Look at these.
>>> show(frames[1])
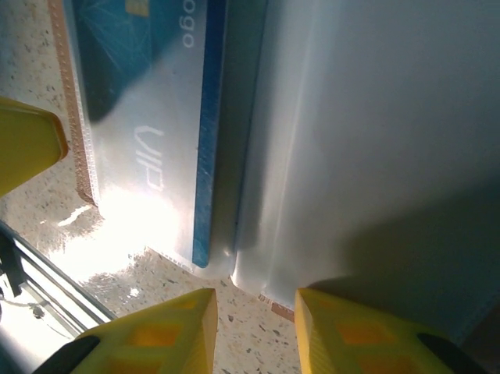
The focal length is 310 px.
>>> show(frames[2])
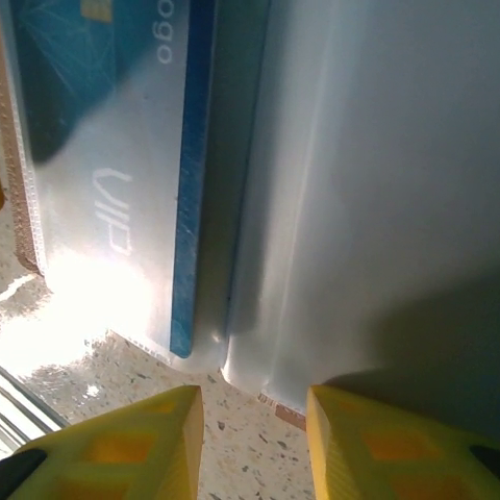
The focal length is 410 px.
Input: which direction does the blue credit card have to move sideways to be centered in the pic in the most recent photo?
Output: right
